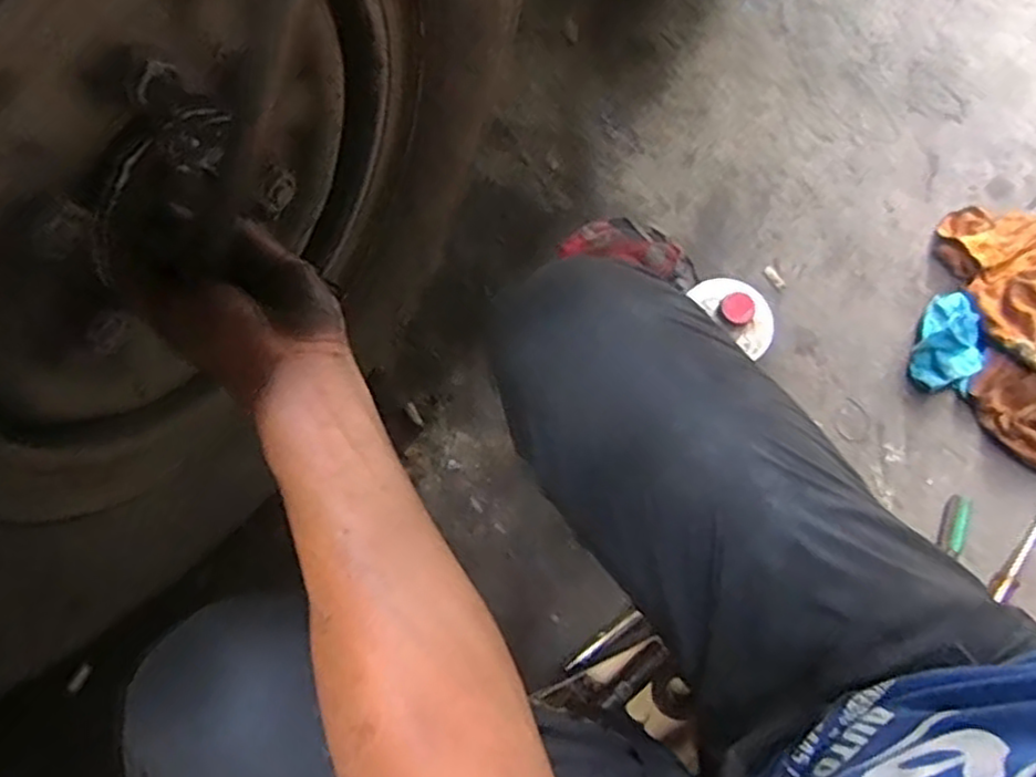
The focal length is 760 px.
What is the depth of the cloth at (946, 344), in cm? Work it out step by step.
Endpoints: (962, 290), (962, 398)
True size: about 12.1 cm
Apparent size = 398 - 290 = 108 px
Depth = focal length * true size / apparent size = 760 * 12.1 / 108 = 85.1 cm
